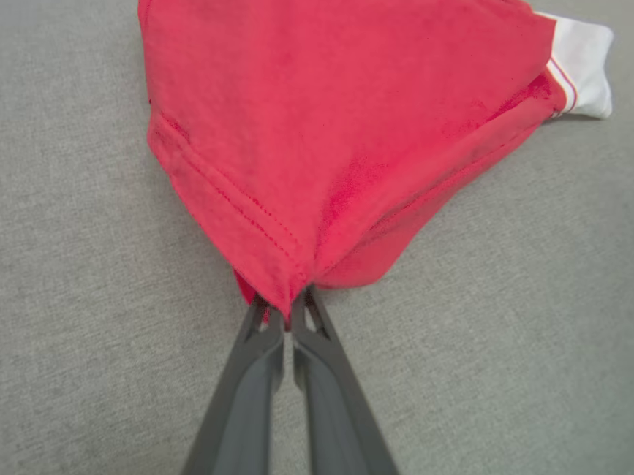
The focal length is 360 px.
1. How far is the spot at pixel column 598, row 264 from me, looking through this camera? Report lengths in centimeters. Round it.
23 cm
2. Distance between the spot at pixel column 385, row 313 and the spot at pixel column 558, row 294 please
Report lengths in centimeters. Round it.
11 cm
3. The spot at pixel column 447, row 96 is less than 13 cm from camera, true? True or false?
false
